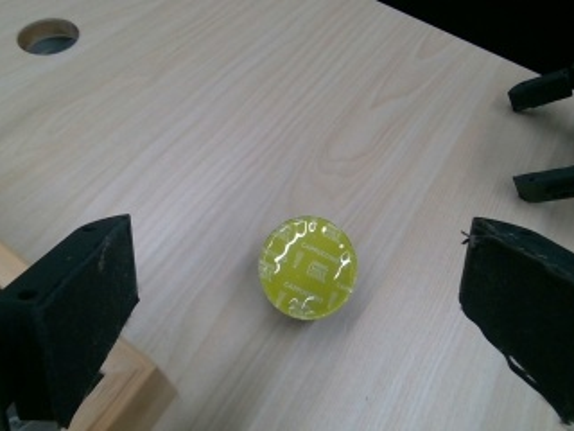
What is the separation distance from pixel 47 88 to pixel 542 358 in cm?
33.9

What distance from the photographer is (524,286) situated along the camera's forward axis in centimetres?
7.8

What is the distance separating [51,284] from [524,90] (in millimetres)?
371

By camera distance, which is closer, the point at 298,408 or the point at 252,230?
the point at 298,408

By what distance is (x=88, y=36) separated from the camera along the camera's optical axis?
32.4 centimetres

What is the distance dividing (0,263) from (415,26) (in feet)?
1.320

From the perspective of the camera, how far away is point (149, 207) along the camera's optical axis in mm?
248

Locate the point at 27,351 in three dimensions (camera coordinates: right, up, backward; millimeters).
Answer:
(-41, -22, -59)

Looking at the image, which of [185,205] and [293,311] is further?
[185,205]

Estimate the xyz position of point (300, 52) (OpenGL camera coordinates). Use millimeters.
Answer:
(11, 145, -348)

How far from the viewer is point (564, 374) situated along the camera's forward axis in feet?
0.229

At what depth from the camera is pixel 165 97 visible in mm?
299

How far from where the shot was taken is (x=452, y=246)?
0.265 metres

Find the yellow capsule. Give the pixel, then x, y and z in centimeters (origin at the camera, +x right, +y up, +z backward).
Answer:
(307, 266), at (1.1, -2.7, -20.7)

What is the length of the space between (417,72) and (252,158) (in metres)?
0.184

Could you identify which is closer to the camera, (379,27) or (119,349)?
(119,349)

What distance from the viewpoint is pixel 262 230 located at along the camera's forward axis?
0.822 ft

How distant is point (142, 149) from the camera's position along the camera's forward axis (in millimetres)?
270
